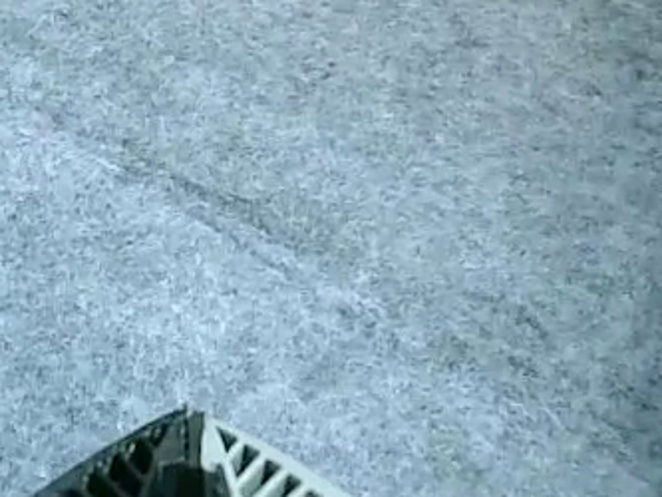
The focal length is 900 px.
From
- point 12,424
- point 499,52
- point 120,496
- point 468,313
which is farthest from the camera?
point 499,52

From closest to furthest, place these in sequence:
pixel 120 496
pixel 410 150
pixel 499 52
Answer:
pixel 120 496, pixel 410 150, pixel 499 52

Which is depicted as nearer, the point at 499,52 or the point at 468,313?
the point at 468,313

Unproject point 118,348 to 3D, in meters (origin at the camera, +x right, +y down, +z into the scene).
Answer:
(-0.041, 0.019, 0.170)

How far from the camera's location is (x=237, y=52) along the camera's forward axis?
8.53 inches

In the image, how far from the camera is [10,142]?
191 mm

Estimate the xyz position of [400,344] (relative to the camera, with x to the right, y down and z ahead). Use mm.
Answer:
(14, 20, 183)

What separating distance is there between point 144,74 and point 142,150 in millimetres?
22

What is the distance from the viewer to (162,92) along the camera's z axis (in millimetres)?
206

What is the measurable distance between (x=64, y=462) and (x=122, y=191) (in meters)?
0.061

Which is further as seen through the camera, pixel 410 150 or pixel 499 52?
pixel 499 52

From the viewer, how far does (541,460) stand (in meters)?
0.175

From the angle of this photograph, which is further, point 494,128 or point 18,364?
point 494,128

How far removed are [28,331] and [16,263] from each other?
0.016 m

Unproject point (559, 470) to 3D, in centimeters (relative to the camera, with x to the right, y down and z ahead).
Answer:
(4.3, 4.2, 17.4)

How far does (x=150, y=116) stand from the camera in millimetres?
202

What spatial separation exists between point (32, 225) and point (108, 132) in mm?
29

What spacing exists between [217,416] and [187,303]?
0.025m

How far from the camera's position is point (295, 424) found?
168 millimetres

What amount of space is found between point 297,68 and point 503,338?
3.19 inches

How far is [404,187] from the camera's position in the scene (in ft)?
0.666

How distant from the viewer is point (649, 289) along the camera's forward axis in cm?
20.1

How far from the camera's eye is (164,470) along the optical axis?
11.8 centimetres
